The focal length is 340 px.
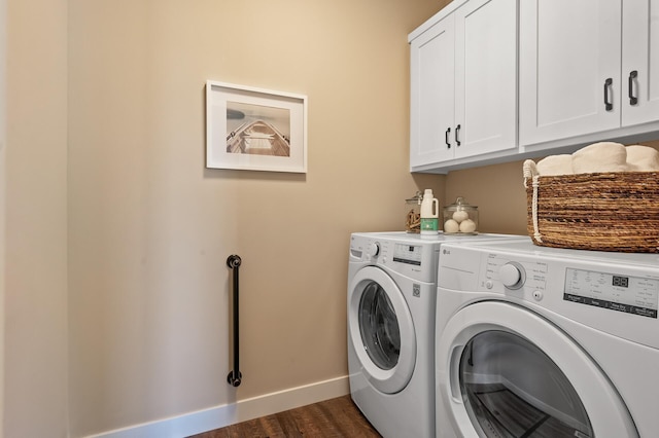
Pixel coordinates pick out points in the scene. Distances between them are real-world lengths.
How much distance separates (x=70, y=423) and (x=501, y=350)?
175cm

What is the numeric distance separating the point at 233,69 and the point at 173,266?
1020 millimetres

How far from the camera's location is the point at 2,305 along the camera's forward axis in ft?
2.81

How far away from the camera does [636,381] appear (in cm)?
67

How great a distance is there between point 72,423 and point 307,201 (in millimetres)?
1448

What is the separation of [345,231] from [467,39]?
3.87 feet

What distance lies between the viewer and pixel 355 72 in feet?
6.64

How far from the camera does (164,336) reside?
159cm

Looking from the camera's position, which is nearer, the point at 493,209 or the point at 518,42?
the point at 518,42

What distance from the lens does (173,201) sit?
1.61m

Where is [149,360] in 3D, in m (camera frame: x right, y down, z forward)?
(-0.83, 0.65, 1.57)

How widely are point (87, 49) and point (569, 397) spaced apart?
2.11 meters

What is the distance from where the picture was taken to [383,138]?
83.2 inches

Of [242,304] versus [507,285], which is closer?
[507,285]

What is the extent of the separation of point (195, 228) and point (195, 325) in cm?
47

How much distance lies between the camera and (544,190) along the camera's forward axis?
110 centimetres

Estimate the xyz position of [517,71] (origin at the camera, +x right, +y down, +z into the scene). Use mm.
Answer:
(813, -639, 1476)

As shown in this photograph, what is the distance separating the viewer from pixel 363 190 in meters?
2.06

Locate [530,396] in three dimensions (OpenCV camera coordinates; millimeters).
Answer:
(563, 497, 955)

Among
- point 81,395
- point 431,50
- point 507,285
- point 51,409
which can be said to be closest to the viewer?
point 507,285

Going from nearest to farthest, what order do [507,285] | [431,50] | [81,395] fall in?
[507,285], [81,395], [431,50]

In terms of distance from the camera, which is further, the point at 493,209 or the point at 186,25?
the point at 493,209

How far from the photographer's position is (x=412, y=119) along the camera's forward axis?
2.11m
